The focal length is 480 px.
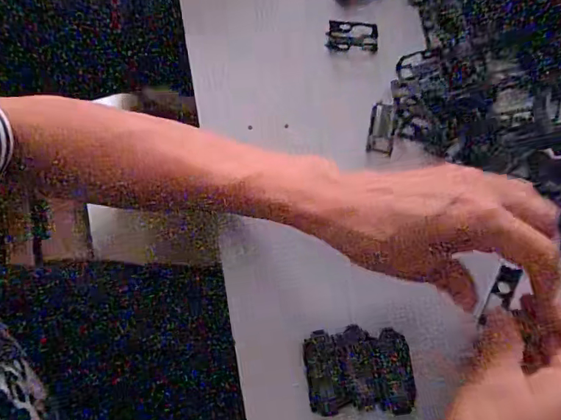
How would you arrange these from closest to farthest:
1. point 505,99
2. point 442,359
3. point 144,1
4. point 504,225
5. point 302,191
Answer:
1. point 504,225
2. point 302,191
3. point 442,359
4. point 505,99
5. point 144,1

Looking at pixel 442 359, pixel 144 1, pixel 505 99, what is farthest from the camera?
pixel 144 1

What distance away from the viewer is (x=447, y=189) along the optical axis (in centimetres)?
24.9

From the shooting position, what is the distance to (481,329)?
0.967 ft

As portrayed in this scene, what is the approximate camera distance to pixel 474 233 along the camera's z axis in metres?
0.245

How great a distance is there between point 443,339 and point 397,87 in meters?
0.188

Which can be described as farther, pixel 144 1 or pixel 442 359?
pixel 144 1

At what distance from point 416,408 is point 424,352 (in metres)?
0.035

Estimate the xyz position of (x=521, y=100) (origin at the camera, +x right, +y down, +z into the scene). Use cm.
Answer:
(18.2, -8.3, 36.0)

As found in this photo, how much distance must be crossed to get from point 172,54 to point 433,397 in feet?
1.534

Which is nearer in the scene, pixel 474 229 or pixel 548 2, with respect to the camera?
pixel 474 229

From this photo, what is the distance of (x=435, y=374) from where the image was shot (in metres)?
0.303

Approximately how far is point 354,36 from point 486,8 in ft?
0.365

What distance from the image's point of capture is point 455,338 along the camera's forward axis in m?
0.300

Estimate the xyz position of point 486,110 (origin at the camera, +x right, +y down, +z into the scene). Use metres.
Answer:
(0.156, -0.075, 0.361)

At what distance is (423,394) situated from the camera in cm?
30.3

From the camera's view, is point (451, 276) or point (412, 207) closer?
point (412, 207)

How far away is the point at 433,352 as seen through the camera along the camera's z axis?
1.000 ft

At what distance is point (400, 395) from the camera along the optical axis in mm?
309

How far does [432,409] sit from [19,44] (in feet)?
1.803

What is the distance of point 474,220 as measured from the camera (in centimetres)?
24.1

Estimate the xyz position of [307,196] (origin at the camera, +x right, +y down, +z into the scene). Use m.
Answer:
(0.015, -0.007, 0.267)
